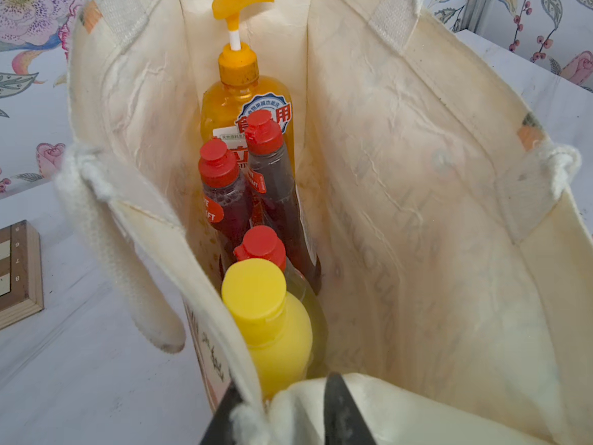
- how far to the olive-green bottle at pixel 258,244 from the fingertips
Report lengths in cm. Round it. Number only.
= 12
- Compared with the jaws, is the tall orange pump bottle at pixel 244,102 on the left or the right?
= left
- Quick check: fingertips to the tall orange pump bottle at pixel 244,102, along the approach axis, how far? Report lengths in cm. Round it. Number only.
= 24
